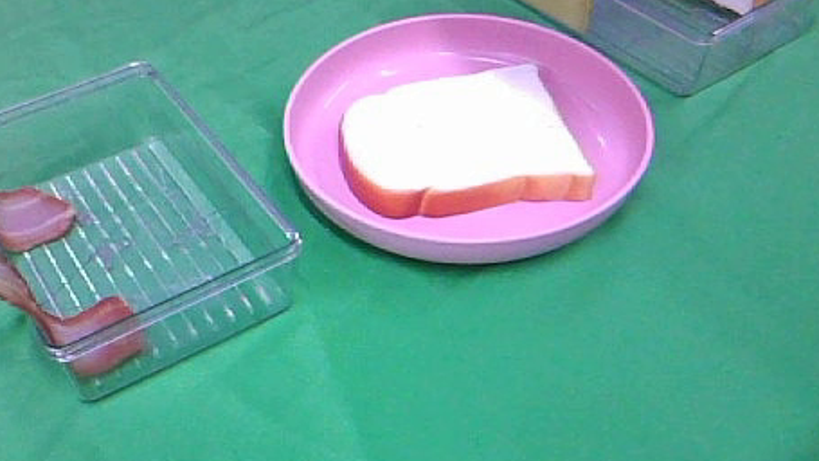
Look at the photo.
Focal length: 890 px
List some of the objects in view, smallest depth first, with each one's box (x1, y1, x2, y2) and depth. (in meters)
1. bread slice: [340, 63, 596, 218]; 0.504 m
2. pink plate: [284, 14, 653, 263]; 0.534 m

